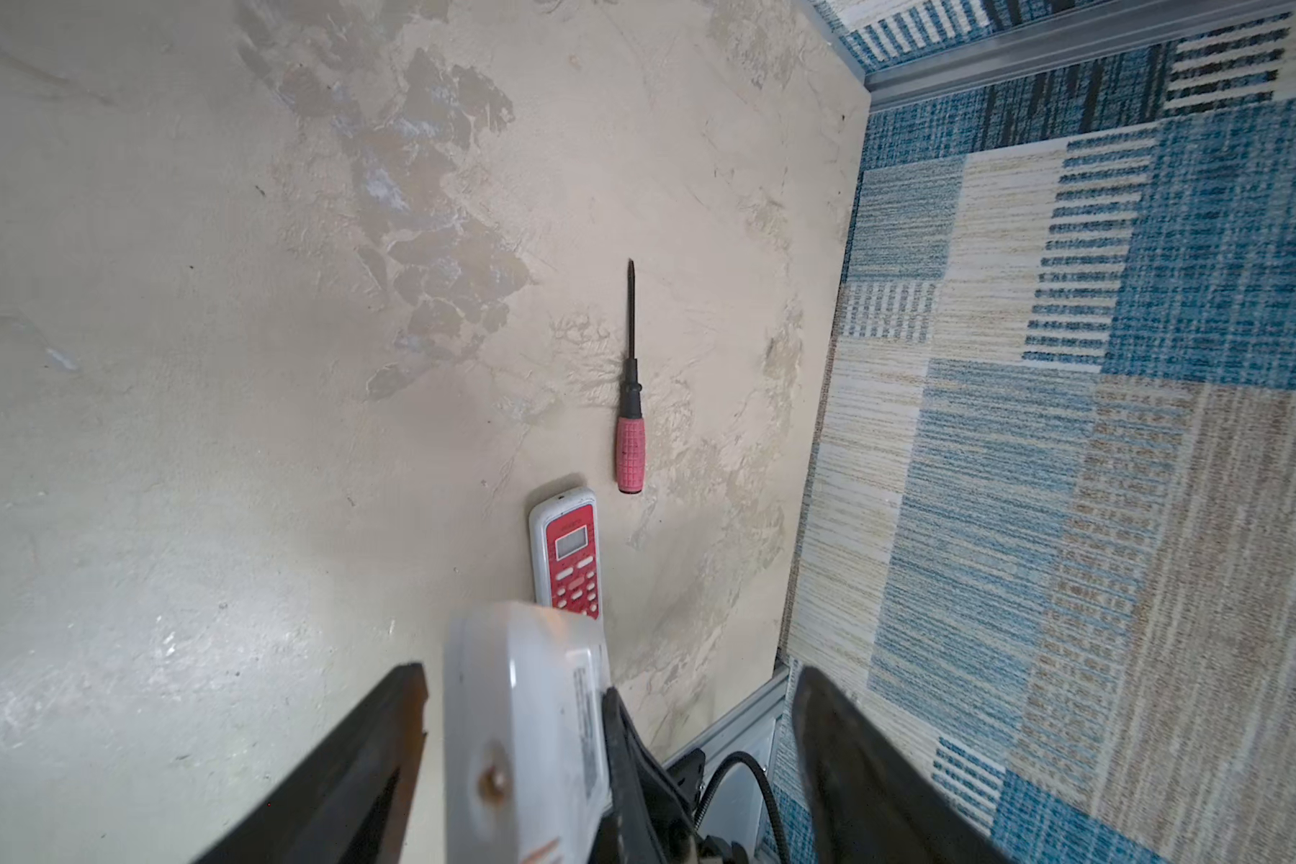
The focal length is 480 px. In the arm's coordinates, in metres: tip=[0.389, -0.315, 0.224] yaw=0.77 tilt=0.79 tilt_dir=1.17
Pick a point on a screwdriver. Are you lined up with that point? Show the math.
Screwdriver: pixel (631, 442)
Spot straight below the gripper: (319, 467)
Error right in the picture ≈ 0.204 m
Error up in the picture ≈ -0.018 m (measured parallel to the ground, though from here the point appears above the landing spot)
Picture right, in the arm's axes = (cos(yaw), sin(yaw)) = (cos(0.77), sin(0.77)) = (0.718, 0.696)
Picture up, in the arm's axes = (-sin(yaw), cos(yaw)) = (-0.696, 0.718)
Move = error right * picture right + error up * picture up = 0.204 * (0.718, 0.696) + (-0.018) * (-0.696, 0.718) = (0.159, 0.129) m
New position = tip + move = (0.389, -0.315) + (0.159, 0.129) = (0.548, -0.186) m
Length of the move = sqrt(0.159^2 + 0.129^2) = 0.205 m
Lined up (within 0.02 m)? 0.205 >= 0.02, so no
